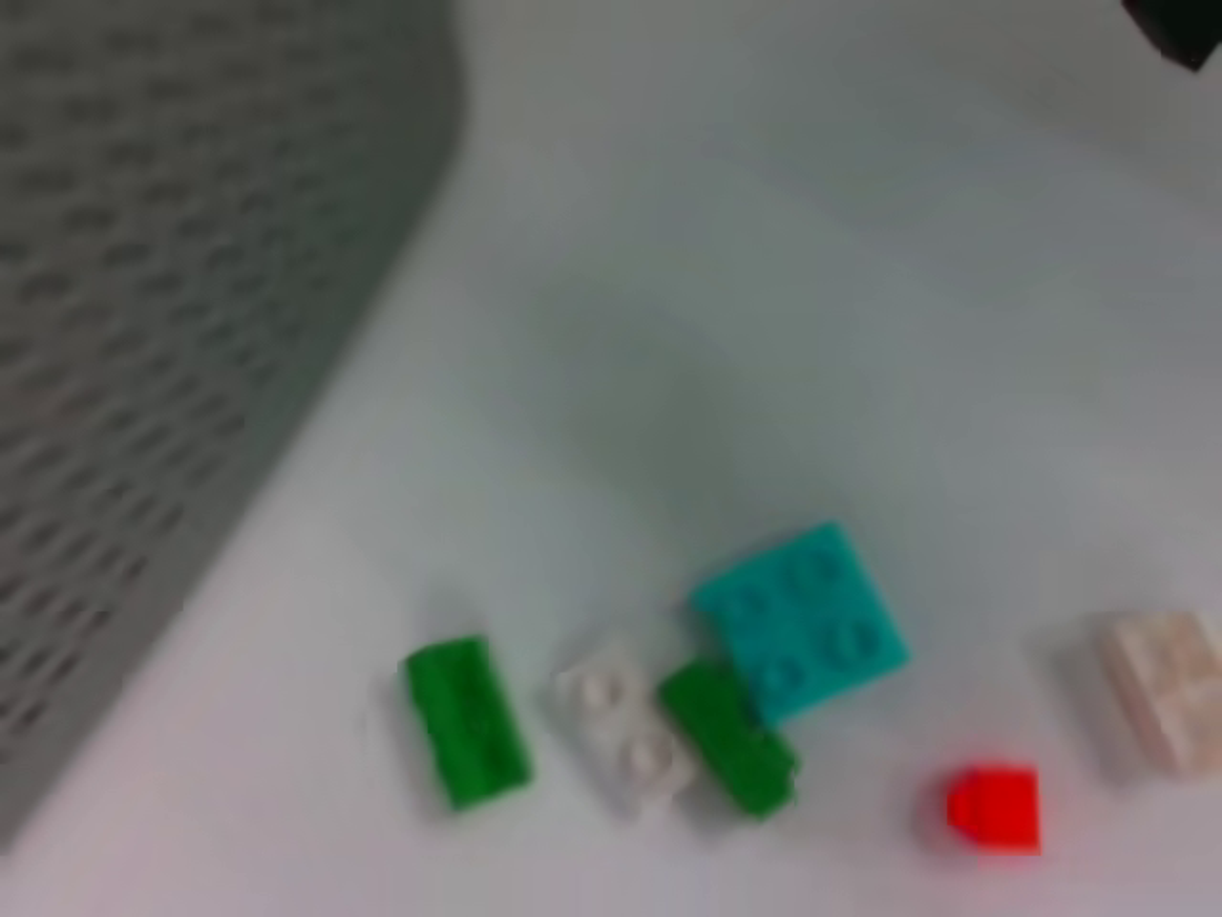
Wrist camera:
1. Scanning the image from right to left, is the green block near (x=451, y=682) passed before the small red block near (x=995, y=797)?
no
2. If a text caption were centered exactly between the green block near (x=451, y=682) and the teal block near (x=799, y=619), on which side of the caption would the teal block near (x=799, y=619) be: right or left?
right
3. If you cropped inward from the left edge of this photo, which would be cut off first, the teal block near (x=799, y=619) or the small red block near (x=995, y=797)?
the teal block
